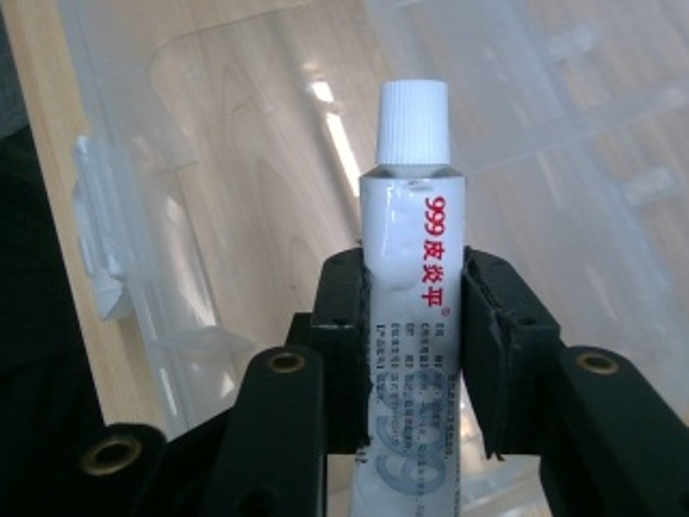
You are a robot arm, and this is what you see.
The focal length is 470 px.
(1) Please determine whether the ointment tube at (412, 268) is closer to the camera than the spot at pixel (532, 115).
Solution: yes
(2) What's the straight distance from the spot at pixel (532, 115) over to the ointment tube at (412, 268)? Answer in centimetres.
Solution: 25.7 cm
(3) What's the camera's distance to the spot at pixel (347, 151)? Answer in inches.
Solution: 11.6 in
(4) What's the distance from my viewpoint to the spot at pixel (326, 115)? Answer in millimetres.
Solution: 301 mm
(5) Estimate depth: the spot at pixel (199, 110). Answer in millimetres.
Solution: 301 mm
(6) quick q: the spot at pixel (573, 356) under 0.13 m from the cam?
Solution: yes
